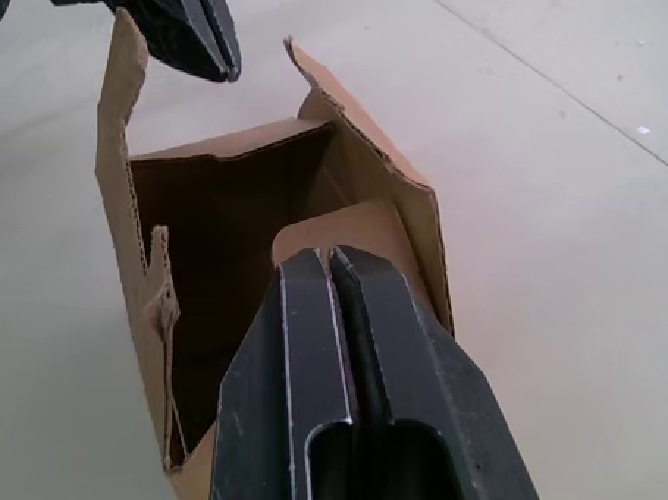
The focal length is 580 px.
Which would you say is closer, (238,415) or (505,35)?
(238,415)

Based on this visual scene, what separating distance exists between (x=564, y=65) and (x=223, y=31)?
22.5cm

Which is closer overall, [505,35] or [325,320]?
[325,320]

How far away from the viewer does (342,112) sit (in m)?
0.138

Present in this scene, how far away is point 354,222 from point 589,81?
0.774 feet

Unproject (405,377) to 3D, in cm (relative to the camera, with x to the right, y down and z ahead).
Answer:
(0.8, 1.4, 6.4)

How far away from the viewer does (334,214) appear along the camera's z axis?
0.138 m

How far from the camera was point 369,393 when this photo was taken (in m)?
0.063

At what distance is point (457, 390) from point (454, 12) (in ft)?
1.128

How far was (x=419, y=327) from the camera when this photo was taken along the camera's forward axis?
0.230ft

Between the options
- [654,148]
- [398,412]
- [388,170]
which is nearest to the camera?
[398,412]

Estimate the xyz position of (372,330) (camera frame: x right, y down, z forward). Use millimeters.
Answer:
(4, 9, 68)

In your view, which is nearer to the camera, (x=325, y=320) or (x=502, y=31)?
(x=325, y=320)

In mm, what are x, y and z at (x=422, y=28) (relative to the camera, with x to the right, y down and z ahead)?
(52, -134, 350)

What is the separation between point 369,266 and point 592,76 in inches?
11.24

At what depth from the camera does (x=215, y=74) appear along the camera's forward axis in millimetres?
167

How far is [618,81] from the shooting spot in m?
0.313

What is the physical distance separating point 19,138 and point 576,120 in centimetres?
28.2

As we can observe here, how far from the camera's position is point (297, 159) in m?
0.173

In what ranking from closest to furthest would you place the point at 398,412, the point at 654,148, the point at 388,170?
the point at 398,412, the point at 388,170, the point at 654,148

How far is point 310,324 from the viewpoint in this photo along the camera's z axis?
0.225 ft

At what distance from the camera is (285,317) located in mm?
69
